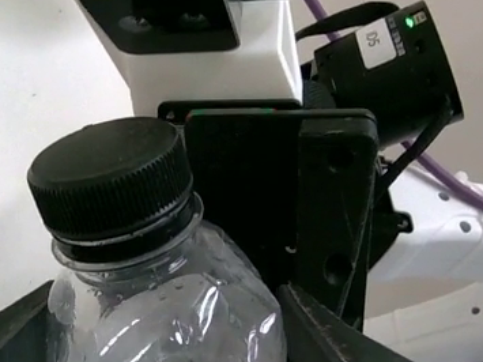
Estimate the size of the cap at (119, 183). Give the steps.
Physical size ~ 3.4 cm
Edges: (42, 218), (186, 153)
Size in pixels = sqrt((186 - 42)**2 + (218 - 153)**2) = 158 px
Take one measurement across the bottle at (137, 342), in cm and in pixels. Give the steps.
Physical size ~ 5.6 cm
Edges: (49, 352), (282, 328)
Size in pixels = sqrt((282 - 49)**2 + (352 - 328)**2) = 234 px
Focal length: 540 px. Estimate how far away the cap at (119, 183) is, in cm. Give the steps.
Depth = focal length * physical size / size in pixels = 540 * 3.4 / 158 = 11.6 cm
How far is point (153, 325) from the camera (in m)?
0.12
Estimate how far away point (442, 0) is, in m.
0.59
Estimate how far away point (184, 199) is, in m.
0.12
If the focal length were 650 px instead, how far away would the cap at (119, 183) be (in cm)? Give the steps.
Depth = focal length * physical size / size in pixels = 650 * 3.4 / 158 = 14.0 cm
